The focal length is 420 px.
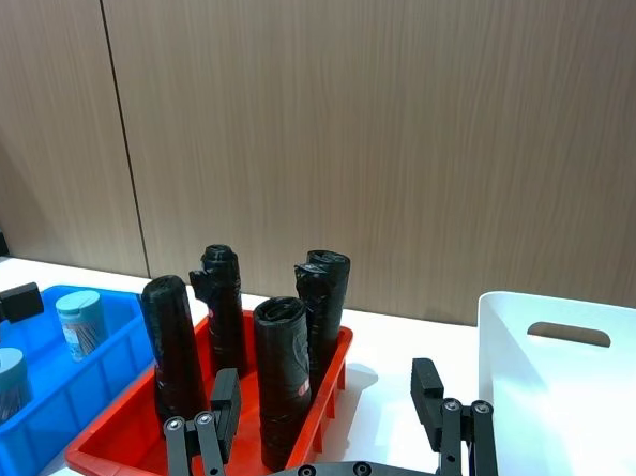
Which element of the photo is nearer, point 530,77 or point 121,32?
point 530,77

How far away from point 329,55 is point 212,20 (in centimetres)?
17.1

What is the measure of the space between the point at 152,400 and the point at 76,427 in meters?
0.091

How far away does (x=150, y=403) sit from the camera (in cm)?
39.7

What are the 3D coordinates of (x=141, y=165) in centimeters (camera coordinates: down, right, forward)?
(-11.9, -28.7, 68.5)

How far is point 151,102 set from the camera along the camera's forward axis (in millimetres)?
641

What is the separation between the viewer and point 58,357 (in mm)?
535

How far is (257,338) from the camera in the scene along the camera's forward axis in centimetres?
33.3

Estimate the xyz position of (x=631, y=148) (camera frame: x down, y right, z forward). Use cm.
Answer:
(-10.3, 35.8, 48.0)

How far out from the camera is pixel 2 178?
78.2cm

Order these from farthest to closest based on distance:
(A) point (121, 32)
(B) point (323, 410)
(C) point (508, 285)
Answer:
(A) point (121, 32) → (C) point (508, 285) → (B) point (323, 410)

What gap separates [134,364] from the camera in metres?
0.500

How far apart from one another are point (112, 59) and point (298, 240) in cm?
39.1

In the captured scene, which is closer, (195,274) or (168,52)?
(195,274)

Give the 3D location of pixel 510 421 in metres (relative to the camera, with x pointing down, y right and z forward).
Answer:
(0.194, 0.202, 0.438)

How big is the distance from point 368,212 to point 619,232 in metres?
0.311

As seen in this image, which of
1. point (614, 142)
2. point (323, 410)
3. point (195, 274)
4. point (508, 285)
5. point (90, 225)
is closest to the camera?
point (323, 410)

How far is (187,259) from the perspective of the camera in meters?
0.724

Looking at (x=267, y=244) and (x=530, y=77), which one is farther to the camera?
(x=267, y=244)

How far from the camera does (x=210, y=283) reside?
0.449 m

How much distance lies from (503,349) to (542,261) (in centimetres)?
15.0

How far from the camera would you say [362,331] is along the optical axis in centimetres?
60.7

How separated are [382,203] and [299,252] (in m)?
0.153
